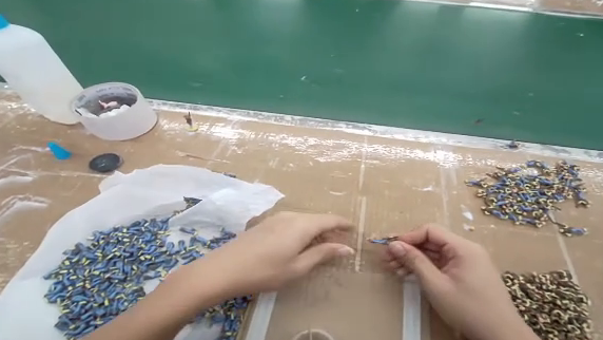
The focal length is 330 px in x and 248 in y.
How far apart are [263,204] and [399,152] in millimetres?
211

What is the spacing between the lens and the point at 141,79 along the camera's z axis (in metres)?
1.172

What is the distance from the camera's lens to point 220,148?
1.447 feet

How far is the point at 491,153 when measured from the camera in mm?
451

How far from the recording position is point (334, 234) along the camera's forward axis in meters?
0.344

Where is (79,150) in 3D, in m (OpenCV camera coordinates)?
(-0.282, -0.034, 0.437)

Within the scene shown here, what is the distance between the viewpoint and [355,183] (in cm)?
41.2

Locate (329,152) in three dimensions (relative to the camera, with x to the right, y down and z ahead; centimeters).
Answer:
(3.8, -3.2, 44.3)

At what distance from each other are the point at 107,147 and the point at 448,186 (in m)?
0.439

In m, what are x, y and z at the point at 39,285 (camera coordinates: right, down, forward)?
(-0.232, 0.133, 0.322)

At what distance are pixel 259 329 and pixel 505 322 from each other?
7.69 inches

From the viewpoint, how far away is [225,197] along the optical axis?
1.200ft

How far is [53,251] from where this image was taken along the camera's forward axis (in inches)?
13.22

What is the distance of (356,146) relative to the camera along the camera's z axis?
0.451 metres

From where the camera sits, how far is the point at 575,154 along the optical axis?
1.499 feet

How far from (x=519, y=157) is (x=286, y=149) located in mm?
319
